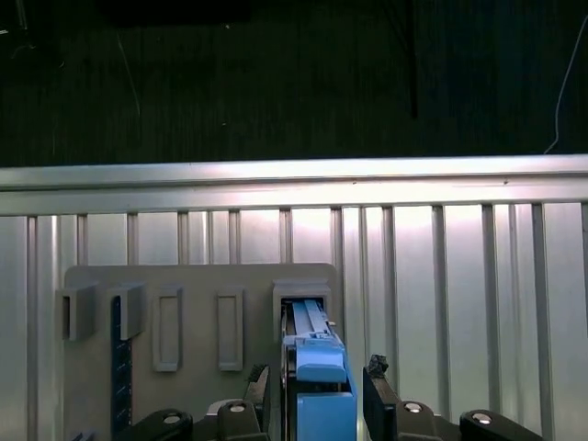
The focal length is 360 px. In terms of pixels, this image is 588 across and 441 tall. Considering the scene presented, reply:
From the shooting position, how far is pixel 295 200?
0.283 meters

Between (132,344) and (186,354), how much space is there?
0.041 metres

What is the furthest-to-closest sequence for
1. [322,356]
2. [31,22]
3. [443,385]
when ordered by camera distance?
[31,22] → [443,385] → [322,356]

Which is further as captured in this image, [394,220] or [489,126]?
[489,126]

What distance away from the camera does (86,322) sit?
10.13 inches

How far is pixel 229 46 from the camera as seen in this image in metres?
1.094

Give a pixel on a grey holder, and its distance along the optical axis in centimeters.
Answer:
[194,278], 27.0 centimeters

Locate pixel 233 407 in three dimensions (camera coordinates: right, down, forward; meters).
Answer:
(-0.018, 0.054, 0.106)

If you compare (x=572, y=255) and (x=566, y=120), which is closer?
(x=572, y=255)

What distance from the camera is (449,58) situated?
3.631 ft

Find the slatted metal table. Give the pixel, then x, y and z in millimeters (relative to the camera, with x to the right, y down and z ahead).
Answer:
(459, 277), at (129, 41, 281)

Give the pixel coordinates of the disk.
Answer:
[319, 361]

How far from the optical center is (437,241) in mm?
283

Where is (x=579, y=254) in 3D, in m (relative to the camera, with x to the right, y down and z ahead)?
(0.224, 0.023, 0.282)

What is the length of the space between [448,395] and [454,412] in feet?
0.046

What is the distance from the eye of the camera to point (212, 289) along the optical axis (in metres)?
0.270

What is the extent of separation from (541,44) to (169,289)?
1.355 m

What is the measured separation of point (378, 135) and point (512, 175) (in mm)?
837

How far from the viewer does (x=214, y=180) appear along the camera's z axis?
0.282 meters

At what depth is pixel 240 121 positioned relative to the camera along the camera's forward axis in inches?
42.70
